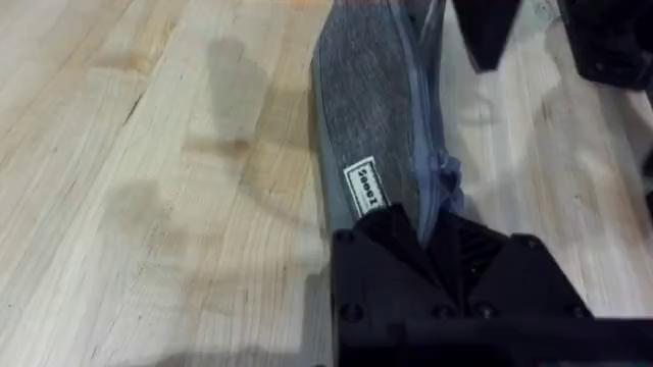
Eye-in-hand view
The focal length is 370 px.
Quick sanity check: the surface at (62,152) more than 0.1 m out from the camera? yes
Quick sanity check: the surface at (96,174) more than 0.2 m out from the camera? yes
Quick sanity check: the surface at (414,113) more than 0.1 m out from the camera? yes
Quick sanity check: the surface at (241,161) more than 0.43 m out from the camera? no
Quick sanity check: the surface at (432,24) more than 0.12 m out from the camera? yes
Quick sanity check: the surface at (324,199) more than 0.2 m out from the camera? yes
